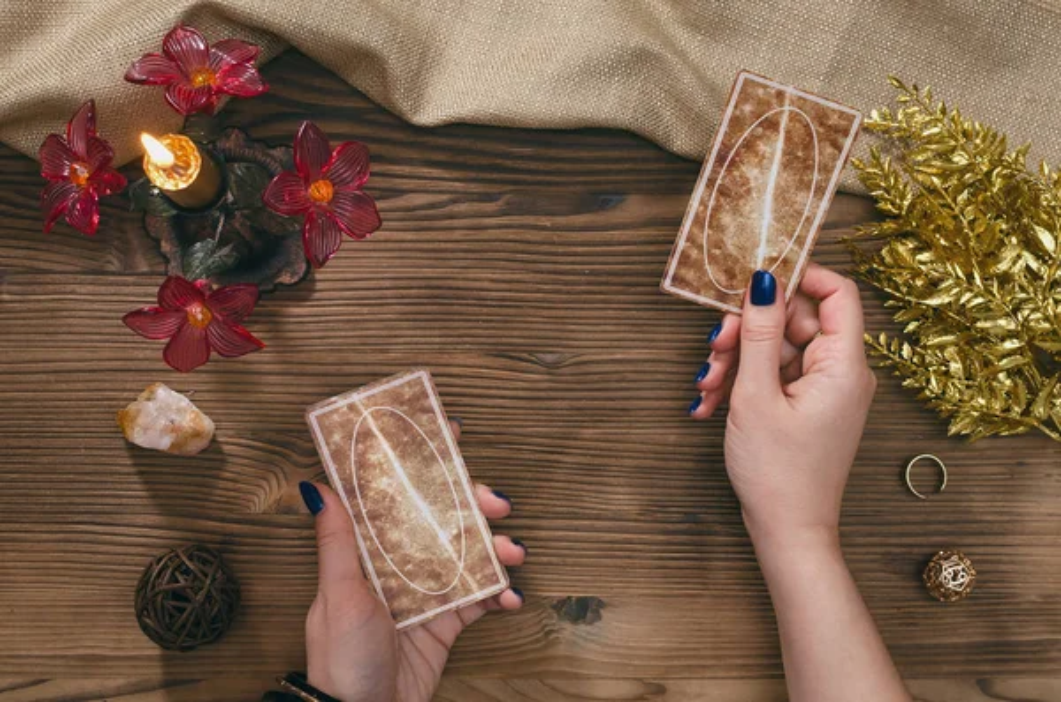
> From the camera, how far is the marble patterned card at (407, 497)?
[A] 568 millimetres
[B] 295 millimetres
[A]
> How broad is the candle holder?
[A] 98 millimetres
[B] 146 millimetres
[A]
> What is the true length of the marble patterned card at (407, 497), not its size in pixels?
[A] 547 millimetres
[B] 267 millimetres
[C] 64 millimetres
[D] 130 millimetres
[D]
